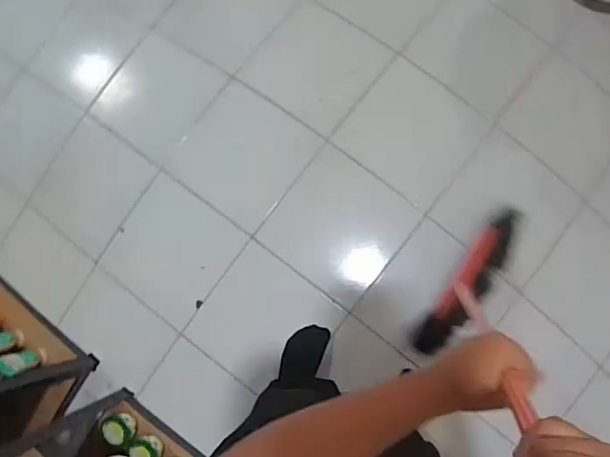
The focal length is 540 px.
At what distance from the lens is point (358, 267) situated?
4.100 ft

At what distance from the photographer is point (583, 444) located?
10.33 inches

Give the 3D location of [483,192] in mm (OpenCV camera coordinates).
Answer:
(428, -96, 1251)

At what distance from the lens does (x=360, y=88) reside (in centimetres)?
129.7

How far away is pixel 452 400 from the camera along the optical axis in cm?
45.4

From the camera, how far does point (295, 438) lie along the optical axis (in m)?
0.36

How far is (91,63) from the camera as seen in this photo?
4.523 ft

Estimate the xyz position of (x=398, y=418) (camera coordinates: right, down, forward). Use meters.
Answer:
(0.079, 0.159, 0.428)

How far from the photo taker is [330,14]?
4.313ft

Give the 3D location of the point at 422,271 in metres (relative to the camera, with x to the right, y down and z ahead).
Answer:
(0.275, 0.097, 1.234)

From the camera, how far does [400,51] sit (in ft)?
4.27

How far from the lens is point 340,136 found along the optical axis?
129.8 cm
